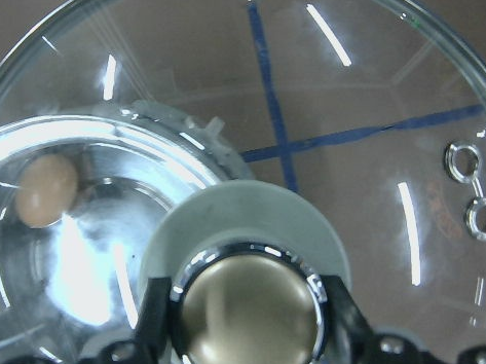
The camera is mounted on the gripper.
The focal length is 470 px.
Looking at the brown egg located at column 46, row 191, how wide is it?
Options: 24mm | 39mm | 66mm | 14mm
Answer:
39mm
